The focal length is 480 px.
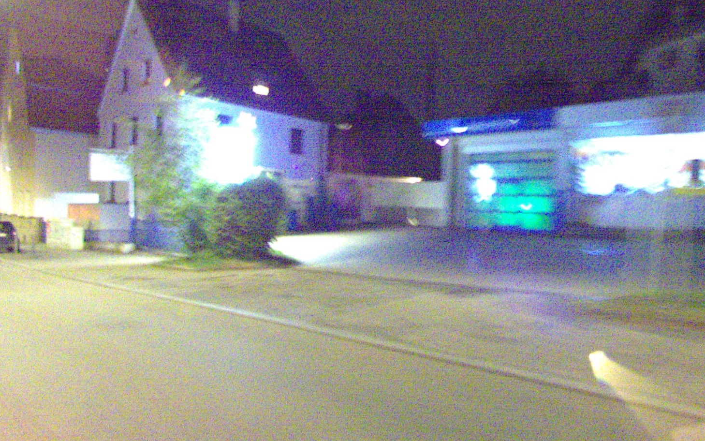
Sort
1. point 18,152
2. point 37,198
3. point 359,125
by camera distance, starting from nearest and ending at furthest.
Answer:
point 37,198, point 18,152, point 359,125

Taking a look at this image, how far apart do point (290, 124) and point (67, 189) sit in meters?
15.4

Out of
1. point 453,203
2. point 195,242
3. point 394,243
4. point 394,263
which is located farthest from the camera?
point 453,203

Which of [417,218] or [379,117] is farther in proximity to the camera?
[379,117]

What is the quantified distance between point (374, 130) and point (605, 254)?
4253 cm

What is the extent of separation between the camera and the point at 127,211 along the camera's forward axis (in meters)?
25.8

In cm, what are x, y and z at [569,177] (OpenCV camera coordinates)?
(786, -150, 1707)

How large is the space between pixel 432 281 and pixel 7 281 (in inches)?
423

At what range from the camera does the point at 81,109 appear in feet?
106

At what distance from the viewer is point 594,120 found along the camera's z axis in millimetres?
15514

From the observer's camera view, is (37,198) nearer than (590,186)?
No

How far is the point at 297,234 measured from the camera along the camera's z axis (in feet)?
61.0

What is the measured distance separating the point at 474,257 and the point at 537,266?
1963 mm

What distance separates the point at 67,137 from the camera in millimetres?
31336

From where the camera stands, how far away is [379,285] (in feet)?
32.5

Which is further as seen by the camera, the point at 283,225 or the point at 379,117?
the point at 379,117

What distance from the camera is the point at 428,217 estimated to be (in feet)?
70.1

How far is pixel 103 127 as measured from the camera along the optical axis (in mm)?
29497

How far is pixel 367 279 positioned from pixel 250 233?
4.28 m

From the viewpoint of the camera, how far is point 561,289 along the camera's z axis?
8.71 meters

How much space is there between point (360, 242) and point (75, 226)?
52.0 ft

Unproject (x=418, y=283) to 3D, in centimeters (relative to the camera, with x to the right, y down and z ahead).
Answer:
(138, 127, 1003)

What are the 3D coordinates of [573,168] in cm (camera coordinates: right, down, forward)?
(799, -185, 1710)
